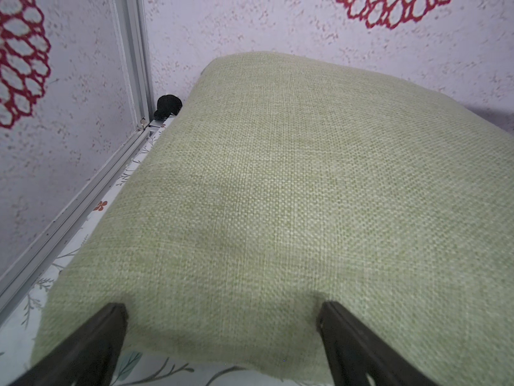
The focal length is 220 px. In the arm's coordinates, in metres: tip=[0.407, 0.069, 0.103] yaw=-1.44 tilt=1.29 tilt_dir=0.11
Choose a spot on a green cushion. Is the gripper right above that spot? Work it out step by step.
Green cushion: pixel (321, 182)
Where the gripper would land: (228, 313)
Gap right in the picture ≈ 0.048 m
Gap up in the picture ≈ 0.053 m
Picture right, in the arm's axes = (cos(yaw), sin(yaw)) = (cos(-1.44), sin(-1.44)) = (0.130, -0.991)
Picture up, in the arm's axes = (-sin(yaw), cos(yaw)) = (0.991, 0.130)
Move = gap right · picture right + gap up · picture up = 0.048 · (0.130, -0.991) + 0.053 · (0.991, 0.130) = (0.059, -0.041) m
Goal = tip + move = (0.407, 0.069) + (0.059, -0.041) = (0.466, 0.028) m
Length of the move = √(0.059² + (-0.041)²) = 0.072 m
Lined up (within 0.02 m)? 0.072 ≥ 0.02, so no
